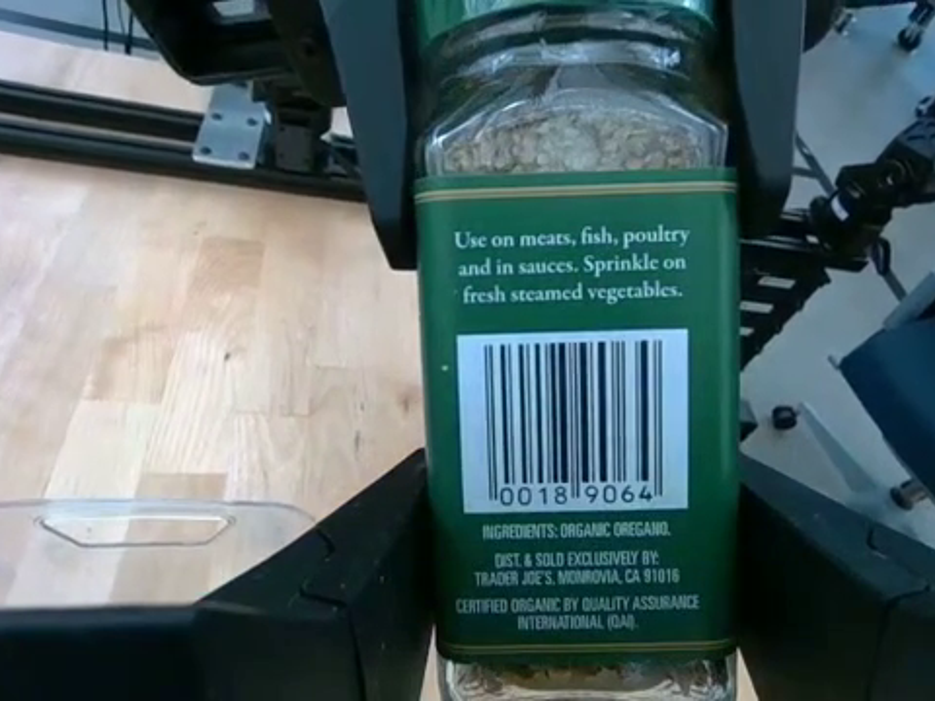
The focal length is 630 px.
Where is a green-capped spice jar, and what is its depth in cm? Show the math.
Pixel: (577, 184)
Edges: (423, 350), (737, 350)
Span in pixels = 737 - 423 = 314 px
Real span ≈ 3.9 cm
Depth = focal length * real span / span in pixels = 630 * 3.9 / 314 = 7.8 cm
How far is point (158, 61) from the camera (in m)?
0.63
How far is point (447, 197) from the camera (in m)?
0.08
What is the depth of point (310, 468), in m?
0.41
